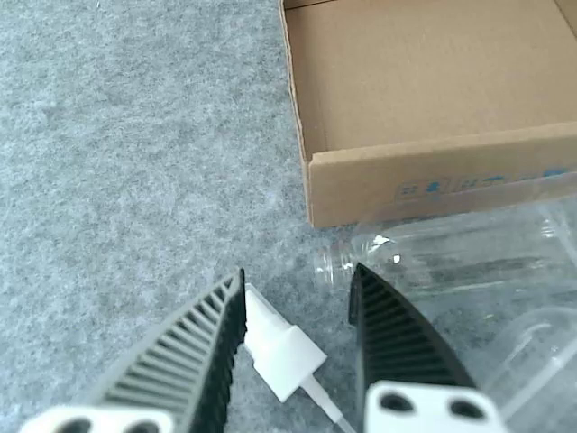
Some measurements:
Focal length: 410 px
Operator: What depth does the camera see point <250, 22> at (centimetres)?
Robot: ~23.7 centimetres
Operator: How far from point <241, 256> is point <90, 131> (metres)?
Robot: ~0.114 metres
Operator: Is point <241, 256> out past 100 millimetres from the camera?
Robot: yes
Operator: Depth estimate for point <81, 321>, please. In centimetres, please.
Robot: ~19.0 centimetres
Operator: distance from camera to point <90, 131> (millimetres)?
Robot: ~225 millimetres
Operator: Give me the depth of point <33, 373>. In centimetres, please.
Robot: ~18.5 centimetres
